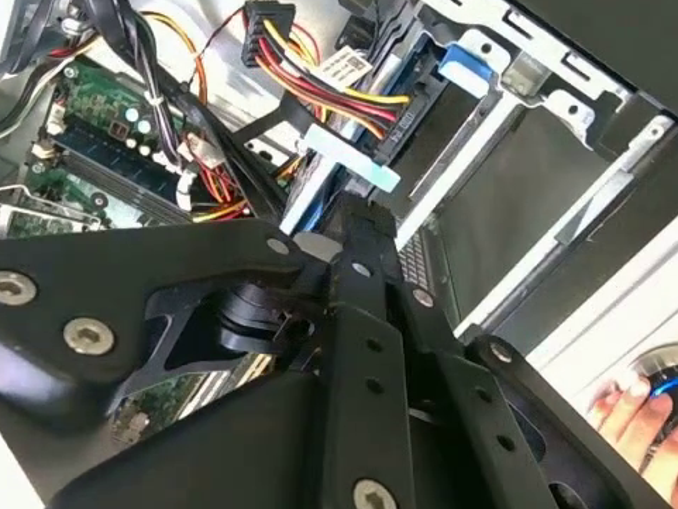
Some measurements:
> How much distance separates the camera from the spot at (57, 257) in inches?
About 3.1 inches
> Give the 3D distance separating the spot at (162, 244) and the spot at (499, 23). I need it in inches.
About 4.8 inches
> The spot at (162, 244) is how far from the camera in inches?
About 3.7 inches
